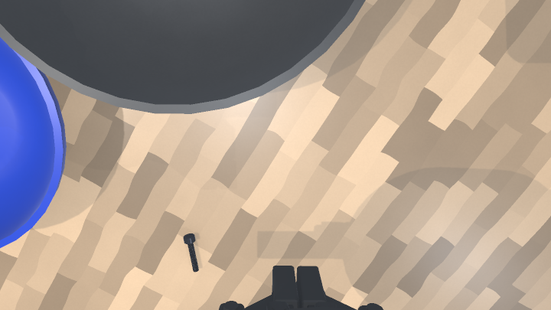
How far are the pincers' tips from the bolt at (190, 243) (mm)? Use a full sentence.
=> The distance from the fingertips to the bolt at (190, 243) is 61 mm.
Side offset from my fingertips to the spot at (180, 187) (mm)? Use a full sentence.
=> For the fingers to line up with the spot at (180, 187), the hand should shift 52 mm to the left.
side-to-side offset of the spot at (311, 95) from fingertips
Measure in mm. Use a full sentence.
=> Measured sideways from the fingers, the position of the spot at (311, 95) is 9 mm to the right.
